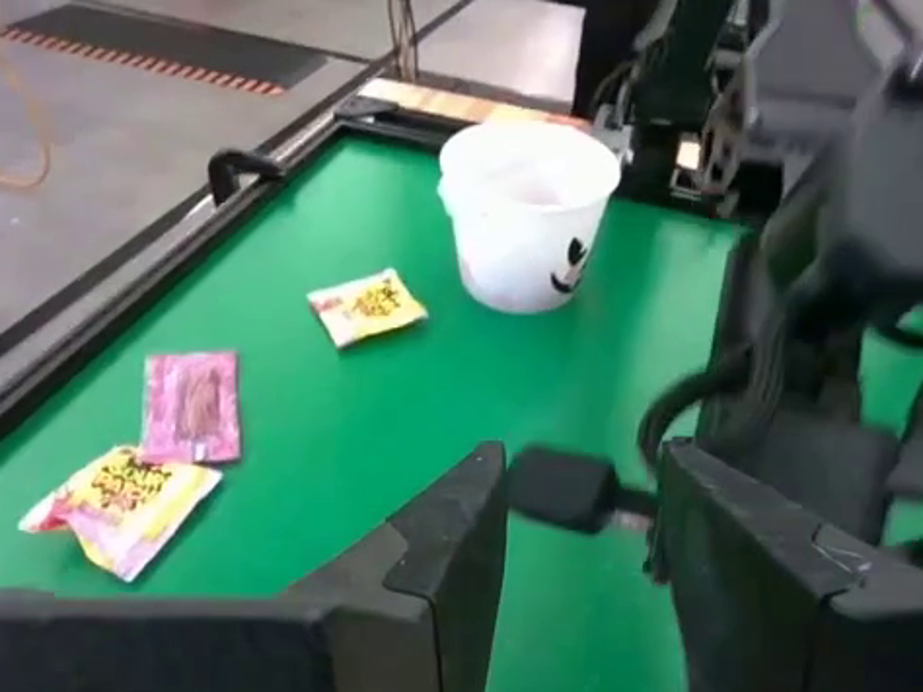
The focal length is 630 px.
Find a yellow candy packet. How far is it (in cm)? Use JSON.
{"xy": [363, 308], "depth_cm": 52.7}
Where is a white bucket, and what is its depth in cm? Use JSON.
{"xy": [532, 174], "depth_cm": 58.0}
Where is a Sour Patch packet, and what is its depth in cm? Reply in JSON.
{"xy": [125, 499], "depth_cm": 38.1}
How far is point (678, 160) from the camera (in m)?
0.699
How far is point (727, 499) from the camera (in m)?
0.081
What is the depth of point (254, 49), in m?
3.024
